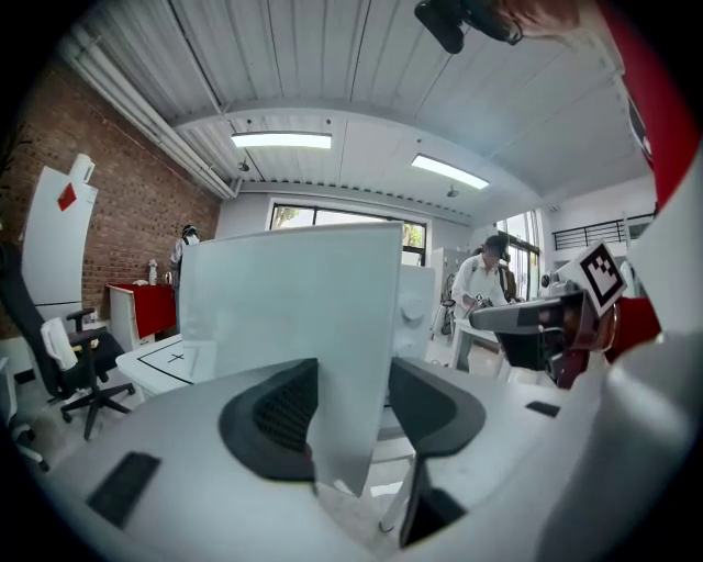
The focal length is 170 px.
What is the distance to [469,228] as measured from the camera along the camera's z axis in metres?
3.611

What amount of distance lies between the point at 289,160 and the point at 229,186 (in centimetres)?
143.9

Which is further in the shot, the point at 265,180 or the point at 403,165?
the point at 265,180

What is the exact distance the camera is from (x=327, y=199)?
3.055 metres

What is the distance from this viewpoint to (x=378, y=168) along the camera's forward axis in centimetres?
234.8

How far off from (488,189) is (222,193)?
4880 mm

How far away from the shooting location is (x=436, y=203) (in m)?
3.247

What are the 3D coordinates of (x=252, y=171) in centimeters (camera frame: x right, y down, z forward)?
(-182.4, -196.6, 240.8)

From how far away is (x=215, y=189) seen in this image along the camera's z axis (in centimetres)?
223.3

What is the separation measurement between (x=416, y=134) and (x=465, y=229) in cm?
306.5

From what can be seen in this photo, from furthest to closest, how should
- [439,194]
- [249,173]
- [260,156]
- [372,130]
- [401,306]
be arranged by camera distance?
[439,194]
[249,173]
[260,156]
[372,130]
[401,306]

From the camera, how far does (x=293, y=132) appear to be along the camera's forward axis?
1.334 m

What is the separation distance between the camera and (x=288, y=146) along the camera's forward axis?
1.890 meters

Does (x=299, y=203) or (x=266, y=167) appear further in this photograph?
(x=299, y=203)

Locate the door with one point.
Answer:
(291, 328)

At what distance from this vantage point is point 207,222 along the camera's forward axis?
2337 millimetres

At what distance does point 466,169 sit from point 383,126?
144.1 centimetres

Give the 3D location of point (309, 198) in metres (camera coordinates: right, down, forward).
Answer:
(-0.859, -1.610, 2.990)
